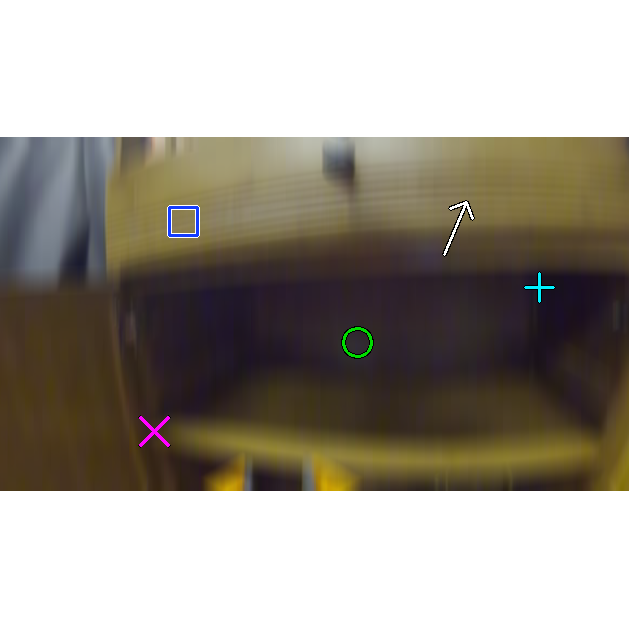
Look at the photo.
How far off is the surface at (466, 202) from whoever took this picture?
Roughly 9 inches from the viewpoint.

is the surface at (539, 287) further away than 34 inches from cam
No.

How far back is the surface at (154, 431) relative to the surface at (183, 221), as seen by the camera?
It's 3 inches deeper.

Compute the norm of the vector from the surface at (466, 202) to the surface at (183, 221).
Around 10 inches.

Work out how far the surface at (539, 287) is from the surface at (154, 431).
approx 26 inches

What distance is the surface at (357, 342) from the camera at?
26 inches.

